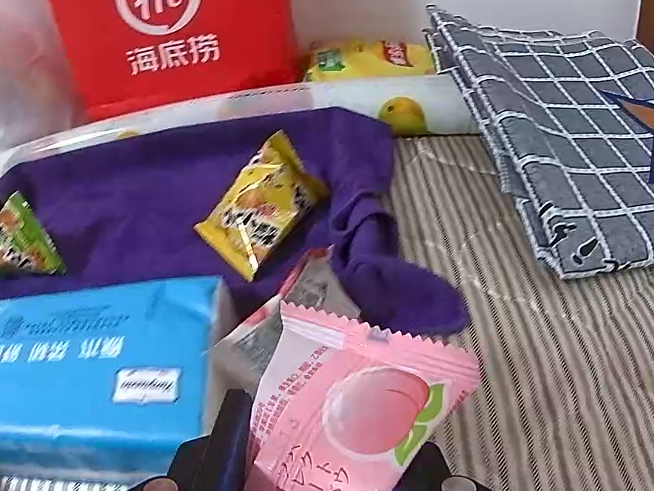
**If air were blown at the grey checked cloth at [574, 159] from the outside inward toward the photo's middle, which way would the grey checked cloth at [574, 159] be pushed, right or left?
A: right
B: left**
B

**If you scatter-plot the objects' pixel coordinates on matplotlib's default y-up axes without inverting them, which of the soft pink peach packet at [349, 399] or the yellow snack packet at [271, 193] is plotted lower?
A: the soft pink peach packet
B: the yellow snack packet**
B

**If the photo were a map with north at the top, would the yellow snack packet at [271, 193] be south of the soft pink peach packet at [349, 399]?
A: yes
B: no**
B

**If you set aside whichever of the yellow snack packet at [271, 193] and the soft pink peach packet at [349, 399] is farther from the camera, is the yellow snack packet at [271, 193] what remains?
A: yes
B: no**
B

